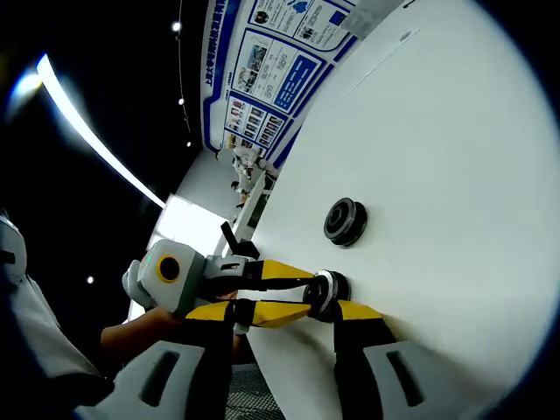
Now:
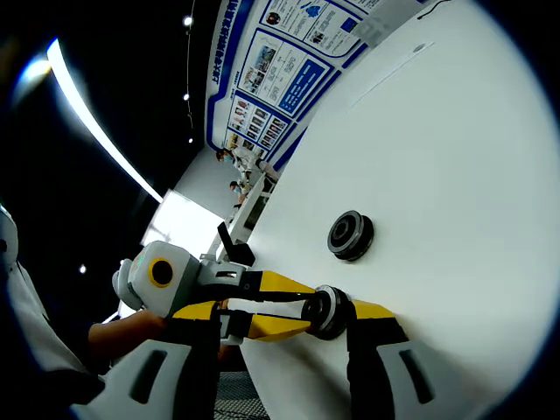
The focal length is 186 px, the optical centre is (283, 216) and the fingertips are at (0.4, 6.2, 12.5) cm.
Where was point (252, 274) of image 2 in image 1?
[254, 264]
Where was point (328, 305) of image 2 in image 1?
[326, 288]
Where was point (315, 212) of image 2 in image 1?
[313, 202]
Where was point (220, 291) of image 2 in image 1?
[225, 283]
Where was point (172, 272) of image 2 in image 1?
[179, 268]
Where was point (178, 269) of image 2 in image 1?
[185, 265]
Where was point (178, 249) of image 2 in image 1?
[183, 246]
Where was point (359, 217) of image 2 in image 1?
[351, 203]
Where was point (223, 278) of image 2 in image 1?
[227, 271]
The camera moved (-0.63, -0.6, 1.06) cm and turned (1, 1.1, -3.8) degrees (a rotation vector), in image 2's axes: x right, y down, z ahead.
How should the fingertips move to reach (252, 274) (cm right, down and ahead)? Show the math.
Same point in image 1: (254, 264)
Lens distortion: small
With the camera's turn undone = (254, 264) rotated by (-1, -1.1, 3.8) degrees = (247, 265)
Disparity in y = 265 - 274 = -9 px, too small to triangulate
Estimated depth ~ 16.1 cm
Right of the camera ~ -2.8 cm
Down from the camera ~ 5.2 cm
Offset = (right, down, depth) - fingertips = (-2.8, 5.2, 16.1) - (0.4, 6.2, 12.5) = (-3.2, -1.0, 3.6) cm
Between the fingers? no
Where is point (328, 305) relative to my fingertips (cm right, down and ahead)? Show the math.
Same point in image 1: (326, 288)
Lens distortion: too large to triangulate
Estimated depth ~ 11.9 cm
Right of the camera ~ 3.2 cm
Down from the camera ~ 6.3 cm
Offset = (right, down, depth) - fingertips = (3.2, 6.3, 11.9) - (0.4, 6.2, 12.5) = (2.8, 0.1, -0.6) cm
Between the fingers? maybe
